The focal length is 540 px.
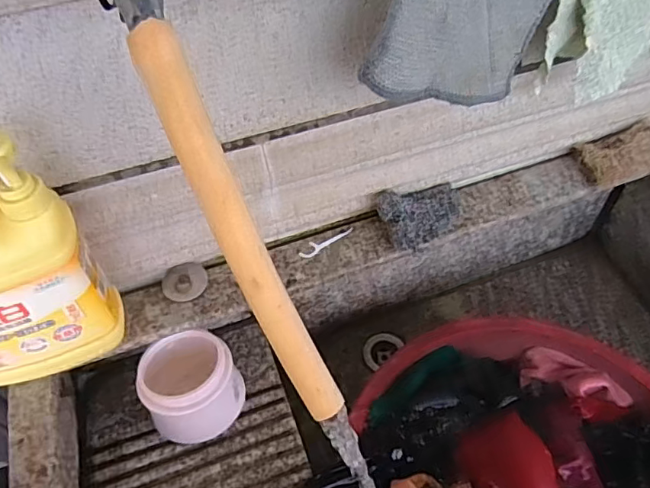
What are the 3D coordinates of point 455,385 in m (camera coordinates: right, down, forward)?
(0.139, 0.151, 0.571)

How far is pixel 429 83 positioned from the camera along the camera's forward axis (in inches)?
16.20

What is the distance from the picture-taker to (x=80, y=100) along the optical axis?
1.313 feet

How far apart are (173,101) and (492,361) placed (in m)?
0.483

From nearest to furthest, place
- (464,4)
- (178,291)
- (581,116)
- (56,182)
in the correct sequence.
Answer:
(464,4) → (56,182) → (178,291) → (581,116)

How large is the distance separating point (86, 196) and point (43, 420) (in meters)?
0.208

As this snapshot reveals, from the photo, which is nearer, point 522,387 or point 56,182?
point 56,182

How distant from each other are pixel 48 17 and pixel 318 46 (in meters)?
0.194

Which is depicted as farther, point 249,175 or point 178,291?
point 178,291

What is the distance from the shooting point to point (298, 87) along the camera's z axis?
1.495 feet

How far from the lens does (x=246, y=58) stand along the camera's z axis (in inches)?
16.55

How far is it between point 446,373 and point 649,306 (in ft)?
1.199

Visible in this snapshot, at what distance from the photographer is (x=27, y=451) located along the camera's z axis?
468mm

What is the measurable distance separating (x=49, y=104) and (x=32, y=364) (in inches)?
9.05

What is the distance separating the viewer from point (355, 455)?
38.1 cm

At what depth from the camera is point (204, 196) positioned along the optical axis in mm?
272

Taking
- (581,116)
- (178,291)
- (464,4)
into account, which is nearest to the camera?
(464,4)

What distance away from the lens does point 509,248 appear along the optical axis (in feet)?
2.501

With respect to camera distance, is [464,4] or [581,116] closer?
[464,4]

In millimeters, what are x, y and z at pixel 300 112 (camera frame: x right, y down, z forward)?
(-21, -117, 476)

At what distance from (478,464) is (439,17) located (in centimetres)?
39.2

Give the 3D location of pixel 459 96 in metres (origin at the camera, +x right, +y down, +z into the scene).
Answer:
(0.109, -0.119, 0.431)

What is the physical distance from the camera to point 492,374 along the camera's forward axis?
1.936 ft
